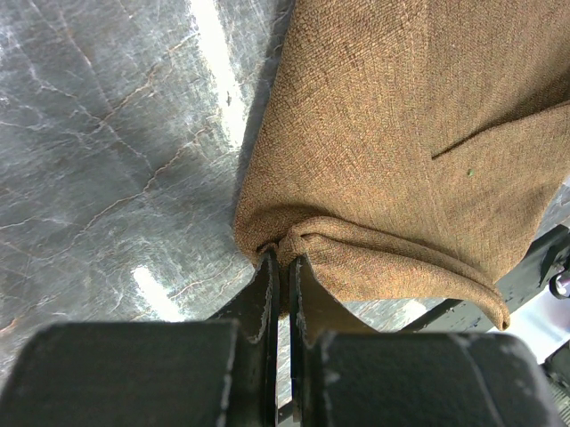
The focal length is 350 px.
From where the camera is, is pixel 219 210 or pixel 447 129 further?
pixel 447 129

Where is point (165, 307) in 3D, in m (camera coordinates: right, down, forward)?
(-0.054, 0.040, 0.149)

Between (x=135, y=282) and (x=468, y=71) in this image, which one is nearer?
(x=135, y=282)

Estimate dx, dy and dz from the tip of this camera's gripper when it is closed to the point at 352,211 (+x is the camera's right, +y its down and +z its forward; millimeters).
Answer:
(32, -20, 20)

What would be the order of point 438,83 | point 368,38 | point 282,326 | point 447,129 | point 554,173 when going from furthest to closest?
point 554,173, point 447,129, point 438,83, point 368,38, point 282,326

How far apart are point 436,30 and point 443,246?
0.440 ft

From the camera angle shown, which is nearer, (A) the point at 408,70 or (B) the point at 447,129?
(A) the point at 408,70

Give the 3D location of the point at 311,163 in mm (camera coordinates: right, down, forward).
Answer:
(8, -21, 141)

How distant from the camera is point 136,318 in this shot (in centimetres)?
14.5

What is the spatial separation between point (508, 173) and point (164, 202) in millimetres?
205

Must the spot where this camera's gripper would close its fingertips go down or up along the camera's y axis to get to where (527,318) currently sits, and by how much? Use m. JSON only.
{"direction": "down", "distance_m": 0.125}

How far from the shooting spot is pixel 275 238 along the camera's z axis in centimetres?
14.7

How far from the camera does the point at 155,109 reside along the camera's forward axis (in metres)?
0.104

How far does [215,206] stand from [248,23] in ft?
0.211

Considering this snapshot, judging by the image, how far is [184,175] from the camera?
12.1 cm

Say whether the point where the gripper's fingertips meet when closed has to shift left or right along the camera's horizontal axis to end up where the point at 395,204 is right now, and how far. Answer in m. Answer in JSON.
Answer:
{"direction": "right", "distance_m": 0.057}

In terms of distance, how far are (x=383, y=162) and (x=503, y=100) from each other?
0.081 metres

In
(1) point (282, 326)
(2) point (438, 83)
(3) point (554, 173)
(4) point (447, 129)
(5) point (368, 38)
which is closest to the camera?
(1) point (282, 326)

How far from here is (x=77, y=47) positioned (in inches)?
3.43

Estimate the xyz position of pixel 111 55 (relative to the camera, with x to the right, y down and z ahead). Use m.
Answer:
(-0.047, -0.042, 0.092)

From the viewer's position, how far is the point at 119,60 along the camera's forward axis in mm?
93

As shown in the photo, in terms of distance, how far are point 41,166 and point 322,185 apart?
0.099 meters

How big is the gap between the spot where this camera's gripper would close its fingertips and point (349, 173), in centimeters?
4.7

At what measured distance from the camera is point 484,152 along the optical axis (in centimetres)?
19.7

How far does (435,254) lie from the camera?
213mm

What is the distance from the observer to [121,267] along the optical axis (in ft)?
0.420

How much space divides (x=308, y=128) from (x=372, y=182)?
0.050 metres
